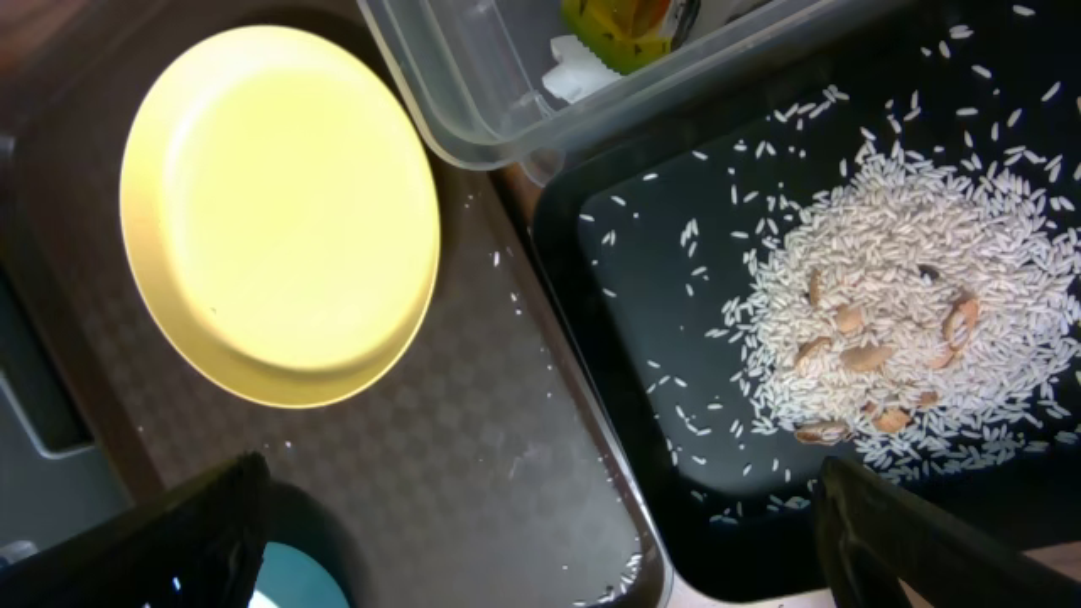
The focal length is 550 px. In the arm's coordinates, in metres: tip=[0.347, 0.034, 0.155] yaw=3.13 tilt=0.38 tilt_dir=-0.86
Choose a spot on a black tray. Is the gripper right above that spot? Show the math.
Black tray: at (749, 563)
Where the gripper would land: (628, 327)
Gap right in the picture ≈ 0.057 m
Gap up in the picture ≈ -0.105 m
Picture right, in the arm's axes = (cos(yaw), sin(yaw)) = (cos(3.13), sin(3.13)) = (-1.000, 0.012)
Picture up, in the arm's axes = (-sin(yaw), cos(yaw)) = (-0.012, -1.000)
Move = gap right × picture right + gap up × picture up = 0.057 × (-1.000, 0.012) + (-0.105) × (-0.012, -1.000) = (-0.056, 0.106) m
New position = tip + move = (0.347, 0.034) + (-0.056, 0.106) = (0.291, 0.140) m
Length of the move = √((-0.056)² + 0.106²) = 0.120 m
Lined up (within 0.02 m)? 0.120 ≥ 0.02, so no
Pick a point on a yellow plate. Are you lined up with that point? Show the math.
Yellow plate: at (279, 210)
Where the gripper would land: (628, 327)
Gap right in the picture ≈ -0.182 m
Gap up in the picture ≈ 0.053 m
Picture right, in the arm's axes = (cos(yaw), sin(yaw)) = (cos(3.13), sin(3.13)) = (-1.000, 0.012)
Picture up, in the arm's axes = (-sin(yaw), cos(yaw)) = (-0.012, -1.000)
Move = gap right × picture right + gap up × picture up = -0.182 × (-1.000, 0.012) + 0.053 × (-0.012, -1.000) = (0.181, -0.055) m
New position = tip + move = (0.347, 0.034) + (0.181, -0.055) = (0.528, -0.021) m
Length of the move = √(0.181² + (-0.055)²) = 0.189 m
Lined up (within 0.02 m)? 0.189 ≥ 0.02, so no
